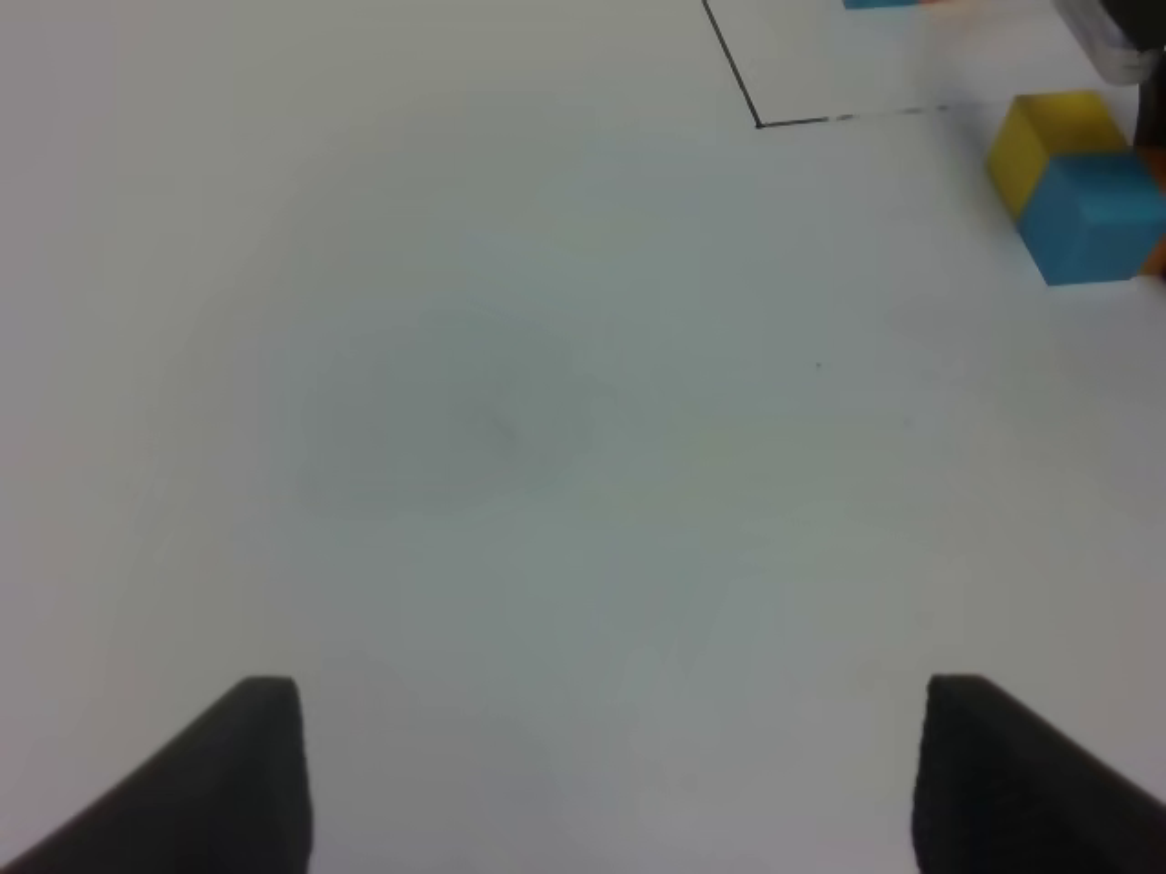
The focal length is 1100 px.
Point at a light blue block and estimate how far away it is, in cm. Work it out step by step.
Position in the image: (1095, 213)
Edge pixels: (1089, 156), (1095, 281)
Apparent span = √((1095 − 1089)² + (281 − 156)²) = 125 px
Real span ≈ 5.0 cm
Distance from the camera = focal length × real span / apparent span = 1100 × 5.0 / 125 = 44.0 cm
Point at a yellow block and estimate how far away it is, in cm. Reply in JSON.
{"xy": [1070, 122], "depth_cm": 45.6}
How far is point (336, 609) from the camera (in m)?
0.37
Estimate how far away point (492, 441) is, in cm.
41.1
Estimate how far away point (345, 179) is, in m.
0.49
